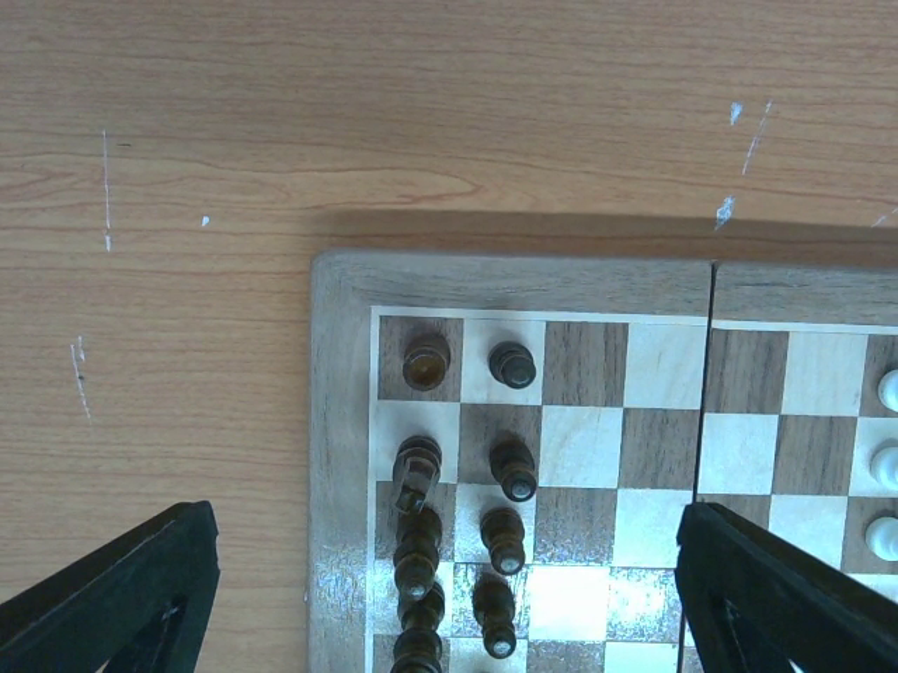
**In this picture, the white pawn located at <890, 382> is left of the gripper or right?**
right

**Looking down the gripper's axis, how far ahead of the tips is the white pawn located at <890, 382> in cm?**
10.0

